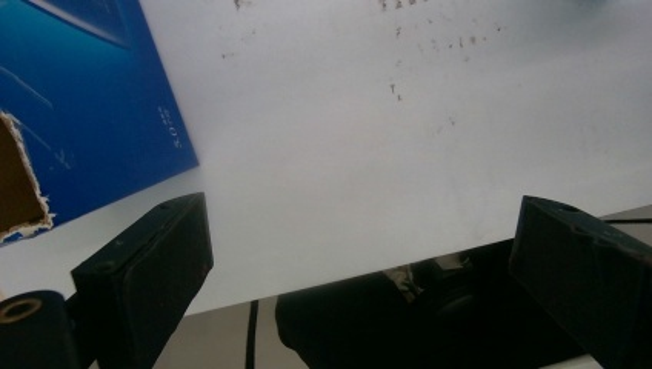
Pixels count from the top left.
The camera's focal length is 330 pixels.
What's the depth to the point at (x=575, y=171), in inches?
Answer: 11.9
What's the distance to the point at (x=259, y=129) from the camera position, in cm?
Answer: 29.1
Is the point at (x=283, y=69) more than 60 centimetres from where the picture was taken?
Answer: no
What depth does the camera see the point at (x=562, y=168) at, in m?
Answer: 0.303
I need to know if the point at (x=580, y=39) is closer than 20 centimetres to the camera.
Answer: no
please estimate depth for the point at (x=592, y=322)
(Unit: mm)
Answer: 68
